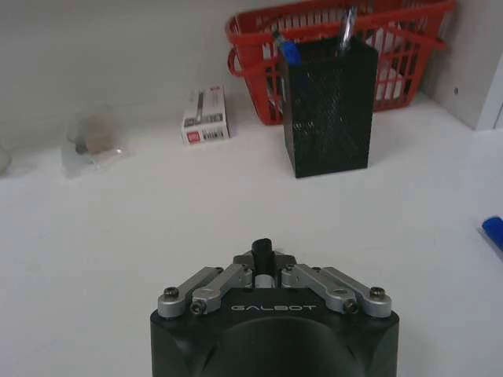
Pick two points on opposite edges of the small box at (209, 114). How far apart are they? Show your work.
Physical span: about 5.6 cm
Opposite edges: (183, 119), (225, 112)
Span in the image = sqrt((225 - 183)^2 + (119 - 112)^2) = 43 px
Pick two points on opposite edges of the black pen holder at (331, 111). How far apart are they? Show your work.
Physical span: about 12.8 cm
Opposite edges: (327, 38), (336, 172)
Span in the image = sqrt((336 - 327)^2 + (172 - 38)^2) = 134 px
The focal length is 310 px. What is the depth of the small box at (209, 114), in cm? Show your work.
Depth = focal length * physical span / span in the image = 310 * 5.6 / 43 = 40.4 cm
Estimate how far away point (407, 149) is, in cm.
31.7
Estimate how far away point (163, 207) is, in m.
0.30
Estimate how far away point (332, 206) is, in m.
0.27
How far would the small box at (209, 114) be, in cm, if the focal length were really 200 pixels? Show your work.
Depth = focal length * physical span / span in the image = 200 * 5.6 / 43 = 26.0 cm
